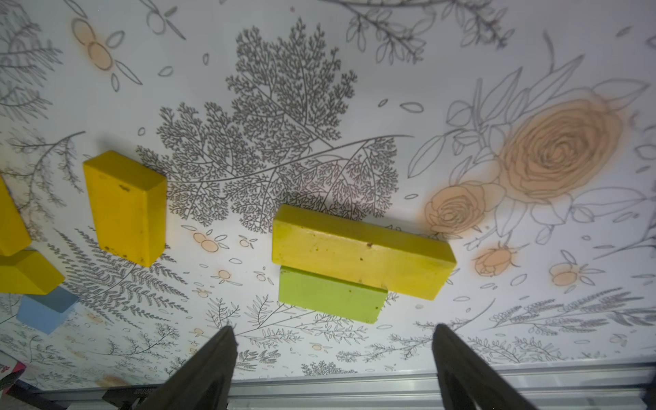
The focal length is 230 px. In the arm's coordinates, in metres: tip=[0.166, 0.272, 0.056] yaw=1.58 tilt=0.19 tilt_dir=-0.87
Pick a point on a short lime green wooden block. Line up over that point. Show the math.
Short lime green wooden block: at (311, 291)
Where the gripper would land: (341, 274)
Error right in the picture ≈ -0.017 m
Error up in the picture ≈ -0.015 m
Picture right, in the arm's axes = (cos(yaw), sin(yaw)) = (cos(1.58), sin(1.58)) = (-0.009, 1.000)
Picture up, in the arm's axes = (-sin(yaw), cos(yaw)) = (-1.000, -0.009)
Move = error right · picture right + error up · picture up = -0.017 · (-0.009, 1.000) + (-0.015) · (-1.000, -0.009) = (0.015, -0.017) m
Target = tip + move = (0.166, 0.272) + (0.015, -0.017) = (0.181, 0.255) m
Length of the move = √(0.015² + (-0.017)²) = 0.023 m
Already lined up (within 0.02 m)? 0.023 ≥ 0.02, so no
